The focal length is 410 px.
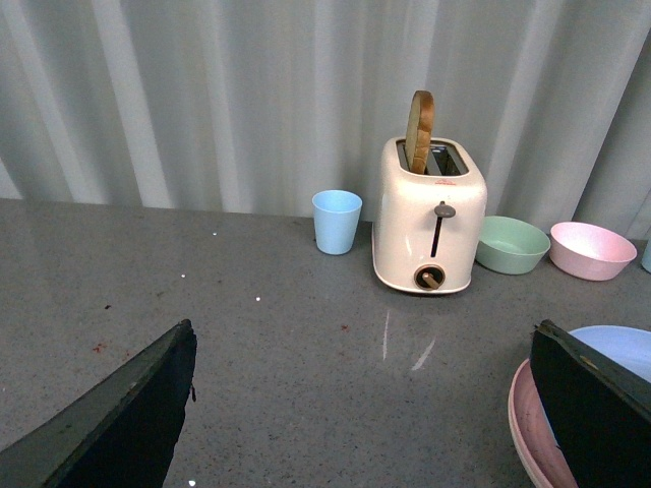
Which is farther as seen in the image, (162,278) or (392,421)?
(162,278)

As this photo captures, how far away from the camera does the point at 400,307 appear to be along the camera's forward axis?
1.781 ft

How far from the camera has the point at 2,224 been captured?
2.313 feet

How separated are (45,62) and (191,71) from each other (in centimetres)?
22.1

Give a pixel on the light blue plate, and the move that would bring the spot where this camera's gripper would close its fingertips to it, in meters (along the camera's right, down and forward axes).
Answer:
(620, 347), offset (0.307, 0.082, 0.327)

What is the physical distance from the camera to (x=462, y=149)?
61.8cm

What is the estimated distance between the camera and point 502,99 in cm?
62.9

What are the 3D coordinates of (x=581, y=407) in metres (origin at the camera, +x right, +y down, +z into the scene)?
(0.052, 0.032, 0.082)

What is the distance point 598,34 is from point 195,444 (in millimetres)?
723

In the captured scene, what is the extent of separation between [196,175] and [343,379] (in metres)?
0.501

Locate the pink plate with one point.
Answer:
[529, 428]

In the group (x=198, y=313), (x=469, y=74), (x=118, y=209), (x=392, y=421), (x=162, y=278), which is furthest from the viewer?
(x=118, y=209)

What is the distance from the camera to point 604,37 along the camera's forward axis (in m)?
0.559

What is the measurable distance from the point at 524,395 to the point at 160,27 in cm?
69.7

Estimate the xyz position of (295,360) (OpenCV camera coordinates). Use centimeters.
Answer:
(-3.4, 12.4, 45.7)

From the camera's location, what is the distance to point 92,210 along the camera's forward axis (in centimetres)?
75.4

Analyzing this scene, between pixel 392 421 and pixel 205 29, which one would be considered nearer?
pixel 392 421

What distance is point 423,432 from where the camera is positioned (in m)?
0.385

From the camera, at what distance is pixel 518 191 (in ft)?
2.415
